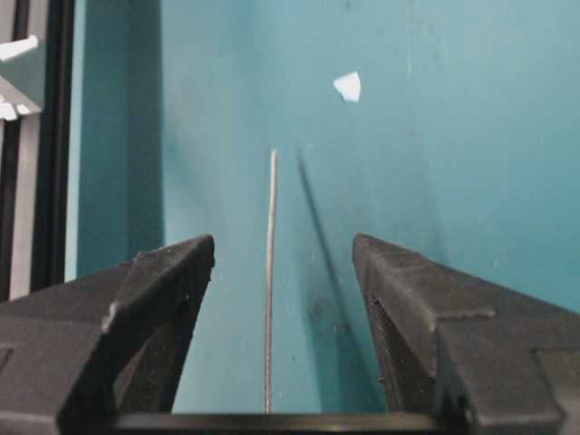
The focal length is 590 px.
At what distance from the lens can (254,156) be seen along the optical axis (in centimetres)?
21.5

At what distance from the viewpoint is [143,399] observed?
0.114m

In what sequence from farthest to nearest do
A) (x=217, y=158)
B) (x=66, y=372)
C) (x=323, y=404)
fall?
(x=217, y=158), (x=323, y=404), (x=66, y=372)

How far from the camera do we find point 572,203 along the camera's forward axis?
19.1 centimetres

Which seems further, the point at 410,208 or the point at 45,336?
the point at 410,208

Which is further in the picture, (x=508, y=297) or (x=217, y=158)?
(x=217, y=158)

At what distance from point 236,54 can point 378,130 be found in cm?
6.4

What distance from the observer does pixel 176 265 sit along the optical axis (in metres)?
0.115

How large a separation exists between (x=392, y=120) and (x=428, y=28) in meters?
0.040

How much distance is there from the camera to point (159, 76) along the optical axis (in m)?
0.232

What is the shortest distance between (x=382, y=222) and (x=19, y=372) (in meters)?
0.145

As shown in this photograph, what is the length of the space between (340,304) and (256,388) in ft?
0.126

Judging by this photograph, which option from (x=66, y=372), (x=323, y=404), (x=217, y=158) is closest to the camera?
(x=66, y=372)

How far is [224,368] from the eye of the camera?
0.194m

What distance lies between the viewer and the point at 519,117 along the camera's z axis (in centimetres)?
20.2

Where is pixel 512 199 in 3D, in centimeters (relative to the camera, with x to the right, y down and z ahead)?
(7.5, -0.9, 19.5)

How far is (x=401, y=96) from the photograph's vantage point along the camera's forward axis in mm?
212

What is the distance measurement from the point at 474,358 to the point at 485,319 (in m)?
0.010

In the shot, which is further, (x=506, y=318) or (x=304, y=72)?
(x=304, y=72)

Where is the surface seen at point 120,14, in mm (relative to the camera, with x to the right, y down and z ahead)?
(-68, -87, 243)

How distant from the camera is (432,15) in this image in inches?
8.65

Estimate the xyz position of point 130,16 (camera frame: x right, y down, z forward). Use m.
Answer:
(-0.064, -0.086, 0.242)

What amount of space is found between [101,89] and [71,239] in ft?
0.208
